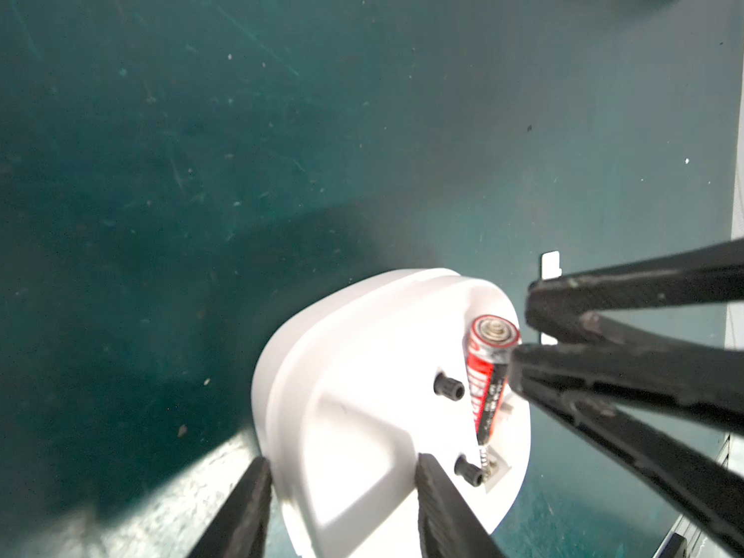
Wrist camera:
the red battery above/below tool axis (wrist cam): 2.9 cm up
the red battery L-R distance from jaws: 4.7 cm to the right
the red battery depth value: 10.5 cm
